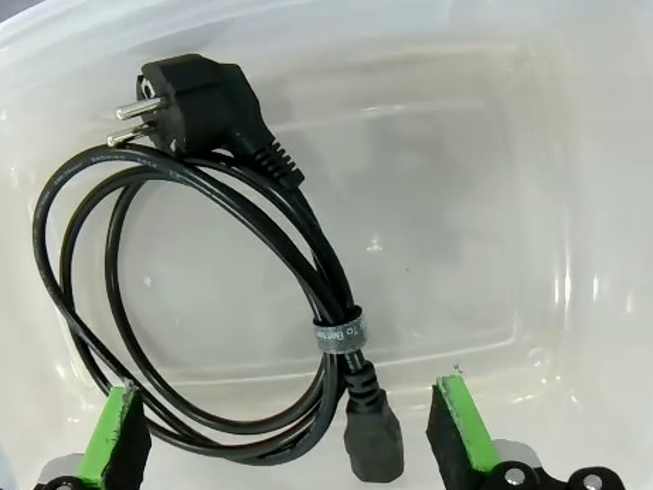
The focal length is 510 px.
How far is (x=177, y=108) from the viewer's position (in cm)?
17.5

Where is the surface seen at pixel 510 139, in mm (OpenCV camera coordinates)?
(83, -48, 219)

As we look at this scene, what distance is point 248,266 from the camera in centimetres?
24.6

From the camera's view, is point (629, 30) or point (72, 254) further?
point (72, 254)

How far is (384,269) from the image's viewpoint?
9.44 inches

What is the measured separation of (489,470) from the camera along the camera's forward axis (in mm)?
99

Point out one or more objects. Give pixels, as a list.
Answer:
- clear bin (632, 200)

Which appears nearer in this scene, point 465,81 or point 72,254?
point 465,81

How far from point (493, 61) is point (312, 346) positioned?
160mm

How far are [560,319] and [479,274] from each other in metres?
0.052

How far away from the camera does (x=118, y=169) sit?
231 millimetres

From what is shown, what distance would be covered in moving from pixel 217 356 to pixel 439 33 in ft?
0.626

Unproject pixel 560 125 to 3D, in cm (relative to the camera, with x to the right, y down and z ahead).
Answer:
(10.6, -5.4, 21.2)

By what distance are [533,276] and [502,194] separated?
0.043 metres

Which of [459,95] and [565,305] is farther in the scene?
[565,305]

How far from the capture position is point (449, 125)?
0.220 metres

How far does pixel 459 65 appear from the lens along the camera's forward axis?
21.2cm

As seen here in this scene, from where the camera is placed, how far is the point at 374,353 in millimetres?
251
